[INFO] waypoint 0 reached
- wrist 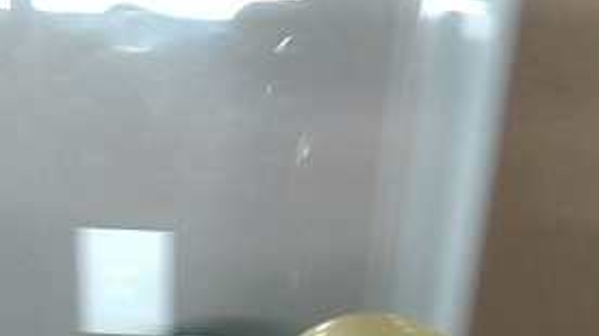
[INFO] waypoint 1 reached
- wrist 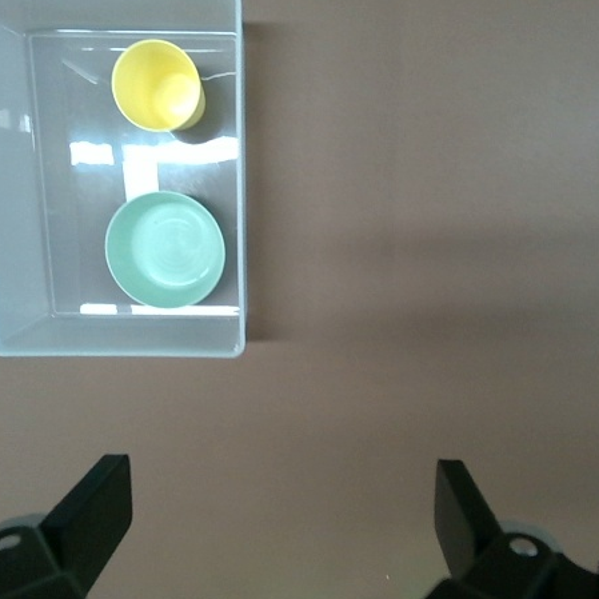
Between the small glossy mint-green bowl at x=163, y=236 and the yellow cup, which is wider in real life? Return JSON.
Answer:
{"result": "small glossy mint-green bowl"}
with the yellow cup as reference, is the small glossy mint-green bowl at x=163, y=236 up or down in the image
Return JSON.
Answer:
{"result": "down"}
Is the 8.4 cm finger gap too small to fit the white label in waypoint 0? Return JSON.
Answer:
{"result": false}
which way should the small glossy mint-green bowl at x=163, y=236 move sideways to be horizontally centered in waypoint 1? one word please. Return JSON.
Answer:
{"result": "right"}
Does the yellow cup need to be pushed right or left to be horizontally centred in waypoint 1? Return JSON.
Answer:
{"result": "right"}
